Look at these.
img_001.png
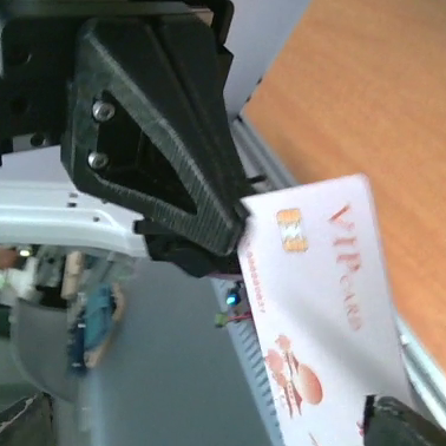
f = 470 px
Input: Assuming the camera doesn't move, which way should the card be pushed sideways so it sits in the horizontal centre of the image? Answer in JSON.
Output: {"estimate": "left"}
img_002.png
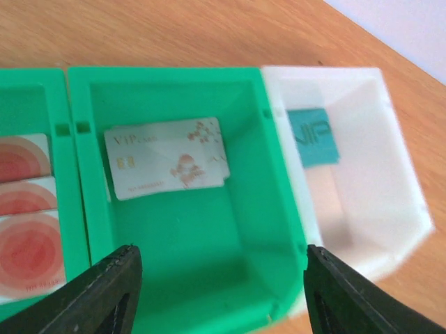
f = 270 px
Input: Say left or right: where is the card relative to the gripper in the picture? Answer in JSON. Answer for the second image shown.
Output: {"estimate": "left"}
